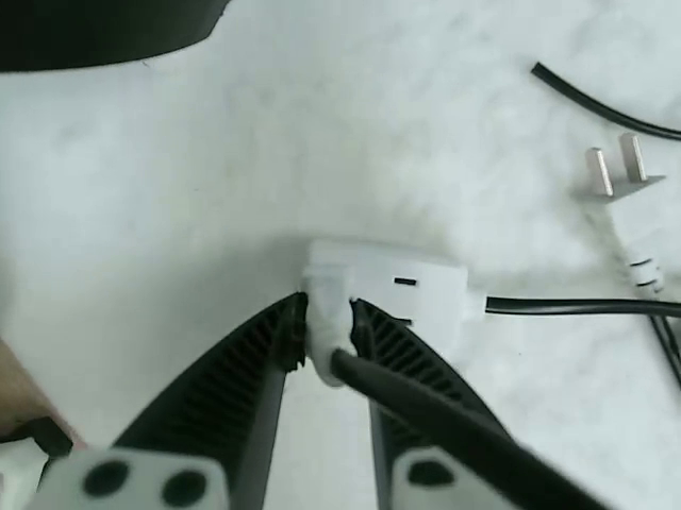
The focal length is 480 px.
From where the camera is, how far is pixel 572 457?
0.16 m

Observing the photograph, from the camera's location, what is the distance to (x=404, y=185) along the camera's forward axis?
6.19 inches

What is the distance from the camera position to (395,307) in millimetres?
146

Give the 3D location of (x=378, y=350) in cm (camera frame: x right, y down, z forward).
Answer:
(0.6, 2.2, 11.0)

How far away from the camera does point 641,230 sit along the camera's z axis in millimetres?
155

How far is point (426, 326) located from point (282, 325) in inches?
1.95

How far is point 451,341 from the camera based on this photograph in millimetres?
148

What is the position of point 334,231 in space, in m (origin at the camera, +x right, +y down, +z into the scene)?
(-0.006, -0.008, 0.158)

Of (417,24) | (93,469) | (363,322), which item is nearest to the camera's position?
(93,469)

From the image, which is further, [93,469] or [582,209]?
[582,209]

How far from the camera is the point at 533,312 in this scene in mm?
155

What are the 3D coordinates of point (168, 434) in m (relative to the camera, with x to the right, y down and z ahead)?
(-0.032, 0.032, 0.085)

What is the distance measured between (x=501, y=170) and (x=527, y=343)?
58 millimetres

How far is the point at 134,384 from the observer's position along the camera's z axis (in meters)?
0.16

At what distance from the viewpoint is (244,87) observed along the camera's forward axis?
0.16 meters

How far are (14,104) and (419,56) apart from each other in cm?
13.5

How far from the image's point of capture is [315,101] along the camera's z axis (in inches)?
6.16

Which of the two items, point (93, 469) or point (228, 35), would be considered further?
point (228, 35)

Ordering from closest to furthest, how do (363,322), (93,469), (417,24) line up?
(93,469), (363,322), (417,24)

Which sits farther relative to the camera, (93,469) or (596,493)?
(596,493)

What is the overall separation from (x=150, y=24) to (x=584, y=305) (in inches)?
5.55

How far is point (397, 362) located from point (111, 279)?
4.22 inches

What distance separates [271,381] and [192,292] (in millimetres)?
69
